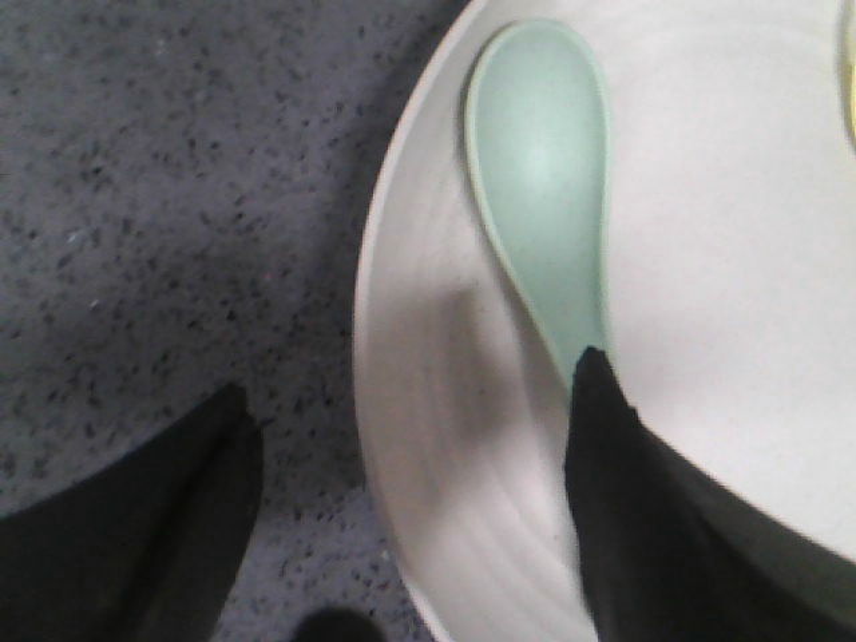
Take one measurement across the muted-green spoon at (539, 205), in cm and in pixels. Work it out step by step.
Real size ≈ 3.3 cm
Edges: (479, 205), (605, 205)
Size in the image = 605 - 479 = 126 px
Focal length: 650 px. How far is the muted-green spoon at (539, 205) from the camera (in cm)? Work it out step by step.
Depth = focal length · real size / size in the image = 650 · 3.3 / 126 = 17.0 cm
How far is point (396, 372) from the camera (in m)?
0.152
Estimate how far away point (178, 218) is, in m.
0.161
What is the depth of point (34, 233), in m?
0.155
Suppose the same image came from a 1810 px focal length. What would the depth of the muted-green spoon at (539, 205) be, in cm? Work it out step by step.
Depth = focal length · real size / size in the image = 1810 · 3.3 / 126 = 47.4 cm
